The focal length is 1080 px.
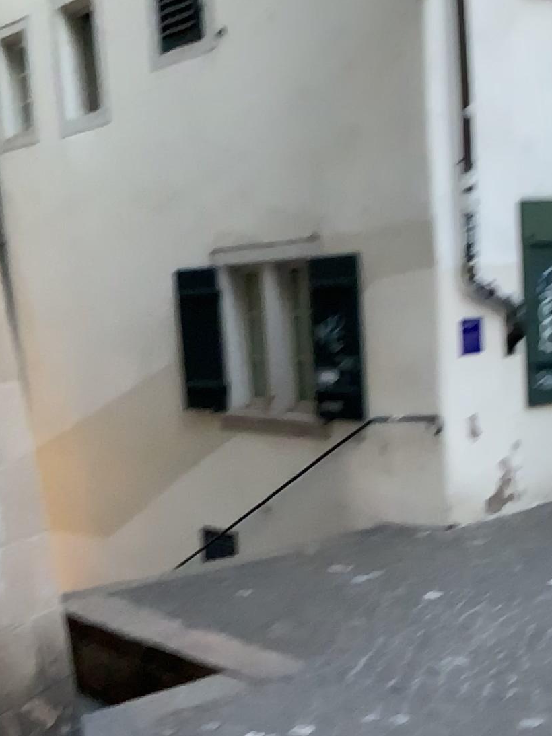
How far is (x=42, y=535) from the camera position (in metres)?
4.58

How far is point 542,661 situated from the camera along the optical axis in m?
4.85

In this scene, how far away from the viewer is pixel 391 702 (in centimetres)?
443

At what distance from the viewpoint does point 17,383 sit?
14.4 ft
